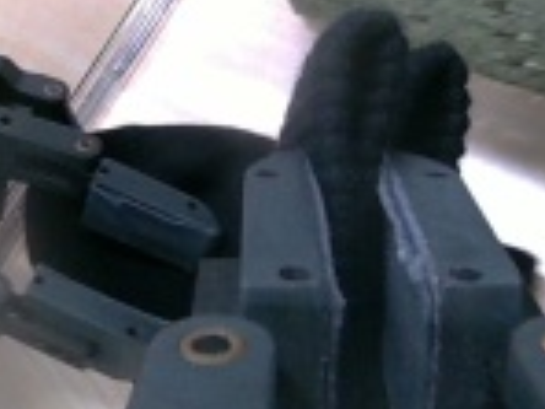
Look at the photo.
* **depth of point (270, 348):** 7.0 centimeters
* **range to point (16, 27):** 35.1 centimeters
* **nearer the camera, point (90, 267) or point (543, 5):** point (543, 5)
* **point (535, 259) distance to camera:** 19.0 centimeters
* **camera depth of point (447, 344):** 7.8 centimeters
